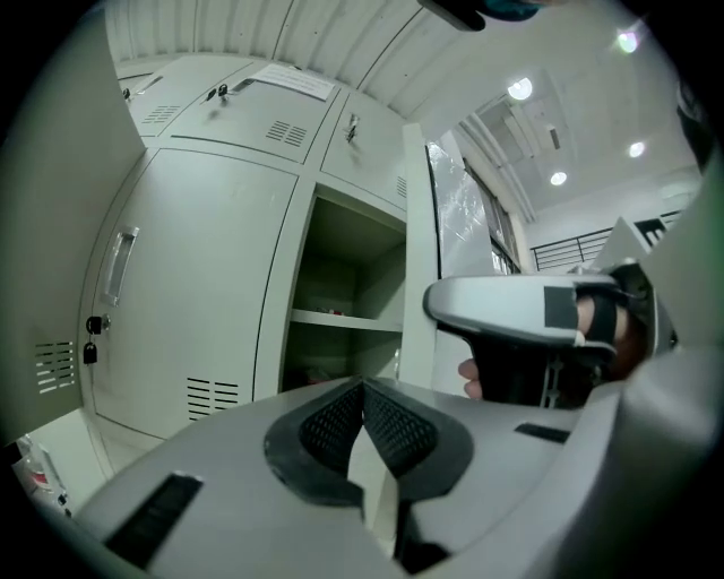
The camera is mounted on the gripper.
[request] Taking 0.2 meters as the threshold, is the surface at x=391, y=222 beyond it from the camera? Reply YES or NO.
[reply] YES
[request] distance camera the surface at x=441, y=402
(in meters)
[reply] approximately 0.070 meters
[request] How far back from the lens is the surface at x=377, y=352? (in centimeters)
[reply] approximately 54.6 centimeters
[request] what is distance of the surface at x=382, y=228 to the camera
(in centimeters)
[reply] approximately 44.1 centimeters
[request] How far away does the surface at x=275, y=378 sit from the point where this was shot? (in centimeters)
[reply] approximately 19.3 centimeters
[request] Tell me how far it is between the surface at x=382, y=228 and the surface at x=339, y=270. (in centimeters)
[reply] approximately 31.0 centimeters
